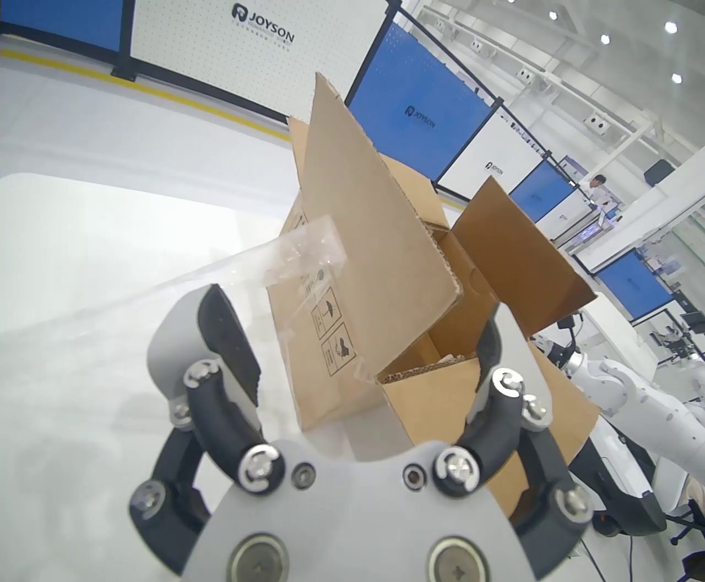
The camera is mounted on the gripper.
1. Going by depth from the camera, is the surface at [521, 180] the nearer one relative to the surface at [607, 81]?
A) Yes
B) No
A
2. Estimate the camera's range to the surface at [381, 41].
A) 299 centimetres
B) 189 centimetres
B
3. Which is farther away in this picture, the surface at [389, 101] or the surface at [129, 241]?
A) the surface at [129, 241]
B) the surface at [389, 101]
B
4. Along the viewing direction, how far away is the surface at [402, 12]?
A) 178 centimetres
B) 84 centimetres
A
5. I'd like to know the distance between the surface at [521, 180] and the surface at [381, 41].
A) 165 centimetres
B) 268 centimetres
B
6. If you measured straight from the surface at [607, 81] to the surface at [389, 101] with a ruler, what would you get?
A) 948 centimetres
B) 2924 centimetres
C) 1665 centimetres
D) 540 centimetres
D
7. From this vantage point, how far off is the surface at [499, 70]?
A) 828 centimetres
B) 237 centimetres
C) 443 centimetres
C
